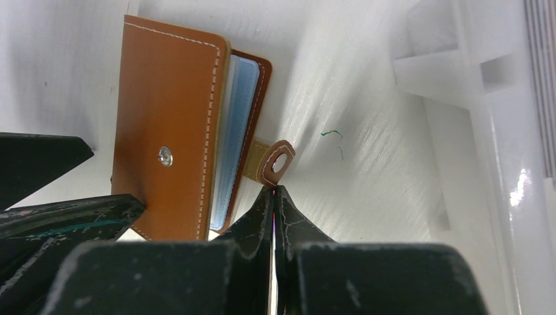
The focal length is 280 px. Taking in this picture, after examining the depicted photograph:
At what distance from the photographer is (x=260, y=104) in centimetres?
14.7

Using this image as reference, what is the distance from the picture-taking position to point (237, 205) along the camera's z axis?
159 millimetres

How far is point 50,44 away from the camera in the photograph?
0.517ft

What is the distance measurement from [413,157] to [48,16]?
0.208m

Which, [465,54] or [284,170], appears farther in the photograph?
[284,170]

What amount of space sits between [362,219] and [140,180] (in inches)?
4.64

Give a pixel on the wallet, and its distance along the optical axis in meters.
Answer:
[167, 131], 0.123 meters

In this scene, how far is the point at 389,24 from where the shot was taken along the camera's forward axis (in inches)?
5.02

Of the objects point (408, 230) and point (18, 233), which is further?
point (408, 230)

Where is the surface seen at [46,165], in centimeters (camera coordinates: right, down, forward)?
(-12.8, 0.4, 15.6)

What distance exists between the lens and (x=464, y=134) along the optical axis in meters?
0.136

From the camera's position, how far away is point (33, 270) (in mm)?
106

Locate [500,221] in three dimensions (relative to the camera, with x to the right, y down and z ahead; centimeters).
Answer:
(5.6, 1.6, 7.0)

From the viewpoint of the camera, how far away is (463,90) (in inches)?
2.65

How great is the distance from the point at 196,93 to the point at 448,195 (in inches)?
5.23

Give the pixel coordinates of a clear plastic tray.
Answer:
(436,72)

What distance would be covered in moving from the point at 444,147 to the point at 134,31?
15.5 centimetres

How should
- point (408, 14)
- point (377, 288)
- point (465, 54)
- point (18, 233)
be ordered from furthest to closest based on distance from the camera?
point (408, 14), point (18, 233), point (465, 54), point (377, 288)

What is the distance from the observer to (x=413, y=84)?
0.128 m
